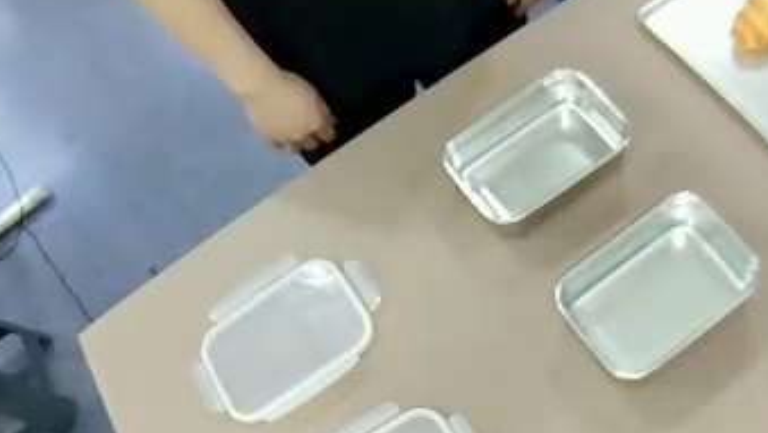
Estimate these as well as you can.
Please estimate the real-world length of the lid near 293,332, taking its longest visible dimension. Answer: 22.4 cm.
Estimate the distance from the camera to the lid near 293,332. Answer: 91.2 cm.
